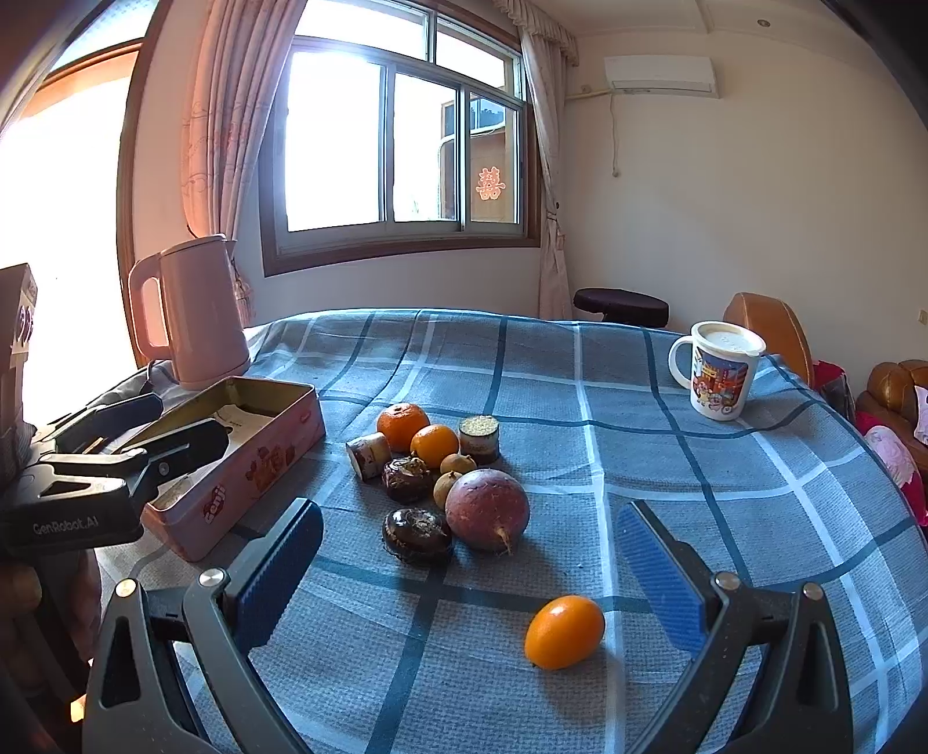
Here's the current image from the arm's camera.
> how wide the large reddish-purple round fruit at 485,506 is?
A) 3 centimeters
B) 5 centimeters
B)
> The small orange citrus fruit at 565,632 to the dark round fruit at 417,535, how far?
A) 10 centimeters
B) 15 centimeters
A)
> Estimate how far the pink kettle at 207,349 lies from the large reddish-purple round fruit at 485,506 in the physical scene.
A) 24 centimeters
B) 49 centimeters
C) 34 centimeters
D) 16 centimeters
B)
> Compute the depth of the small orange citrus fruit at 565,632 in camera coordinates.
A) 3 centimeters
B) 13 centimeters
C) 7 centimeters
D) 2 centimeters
B)
